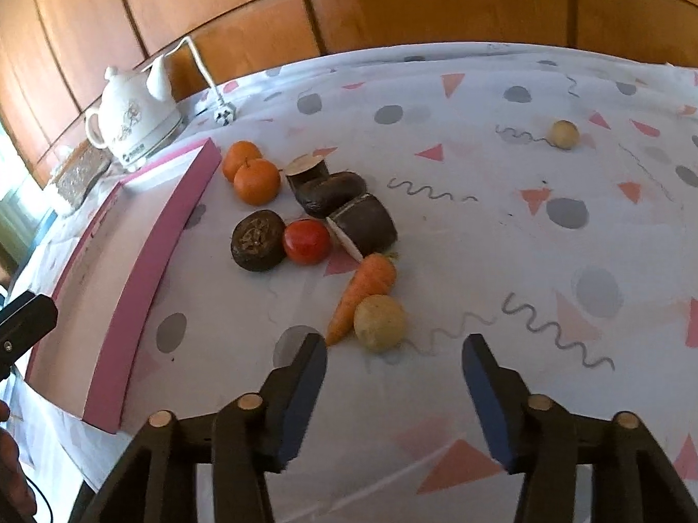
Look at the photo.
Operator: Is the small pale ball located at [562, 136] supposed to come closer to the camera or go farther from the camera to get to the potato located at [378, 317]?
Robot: Closer.
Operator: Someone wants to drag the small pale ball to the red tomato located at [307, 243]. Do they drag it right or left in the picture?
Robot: Left.
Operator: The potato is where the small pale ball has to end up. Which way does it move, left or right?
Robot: Left.
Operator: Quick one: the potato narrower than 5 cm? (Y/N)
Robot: Y.
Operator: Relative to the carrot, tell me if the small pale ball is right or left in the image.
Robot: Right.
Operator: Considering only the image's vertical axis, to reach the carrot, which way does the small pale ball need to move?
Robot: Down.
